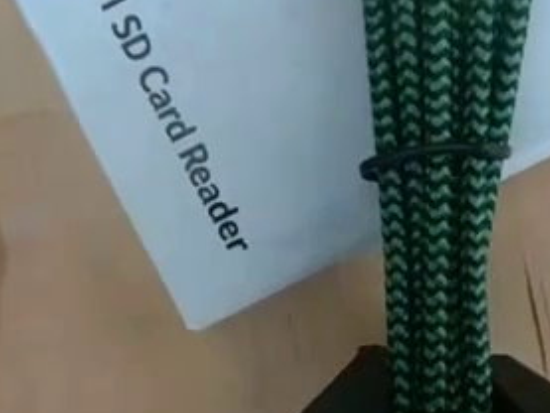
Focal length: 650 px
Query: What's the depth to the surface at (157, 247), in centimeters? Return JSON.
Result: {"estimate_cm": 9.9}
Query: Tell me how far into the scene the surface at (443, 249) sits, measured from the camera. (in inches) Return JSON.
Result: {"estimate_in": 3.4}
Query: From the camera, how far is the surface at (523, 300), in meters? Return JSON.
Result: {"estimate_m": 0.107}
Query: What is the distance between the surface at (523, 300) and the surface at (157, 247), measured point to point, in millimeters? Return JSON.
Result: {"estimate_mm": 62}
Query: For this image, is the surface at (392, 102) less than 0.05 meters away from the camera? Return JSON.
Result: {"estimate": false}
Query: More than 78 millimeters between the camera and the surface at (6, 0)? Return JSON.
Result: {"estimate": true}
